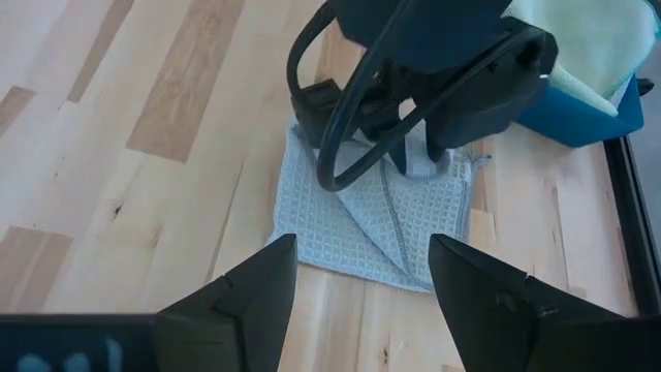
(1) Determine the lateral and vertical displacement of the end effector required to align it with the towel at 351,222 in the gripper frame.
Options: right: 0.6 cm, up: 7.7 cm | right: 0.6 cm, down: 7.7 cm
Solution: right: 0.6 cm, down: 7.7 cm
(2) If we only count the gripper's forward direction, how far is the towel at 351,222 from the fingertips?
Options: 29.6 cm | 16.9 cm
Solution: 16.9 cm
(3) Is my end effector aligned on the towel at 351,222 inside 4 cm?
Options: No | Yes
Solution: No
